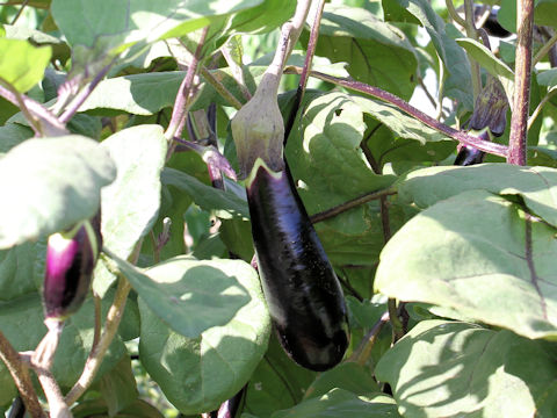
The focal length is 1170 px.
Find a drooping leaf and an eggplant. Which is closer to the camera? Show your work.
Drooping leaf: pixel (130, 193), depth ≈ 70.3 cm
Eggplant: pixel (295, 273), depth ≈ 80.2 cm
Depths: 70.3 < 80.2
Closer: drooping leaf
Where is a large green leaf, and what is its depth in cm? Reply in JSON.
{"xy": [338, 177], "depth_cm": 94.6}
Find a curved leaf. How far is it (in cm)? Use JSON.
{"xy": [207, 352], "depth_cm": 79.9}
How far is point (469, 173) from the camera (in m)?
0.807
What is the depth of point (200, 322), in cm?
63.3
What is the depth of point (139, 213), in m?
0.693
